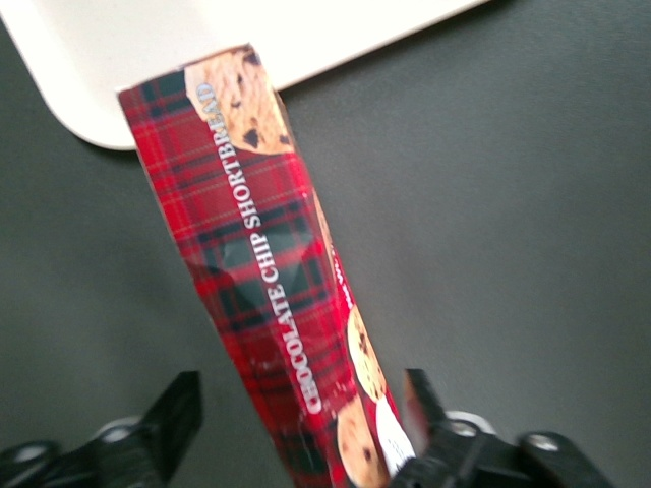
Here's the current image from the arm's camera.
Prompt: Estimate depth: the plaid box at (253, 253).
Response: Approx. 11.1 cm

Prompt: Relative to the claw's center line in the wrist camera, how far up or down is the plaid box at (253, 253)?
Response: Up by 5.9 cm

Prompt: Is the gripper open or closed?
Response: The gripper is open, with its two fingers spread well apart.

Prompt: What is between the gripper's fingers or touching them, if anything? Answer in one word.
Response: Box

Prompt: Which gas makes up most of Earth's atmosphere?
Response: Nitrogen

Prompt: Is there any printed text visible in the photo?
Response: Yes, there is.

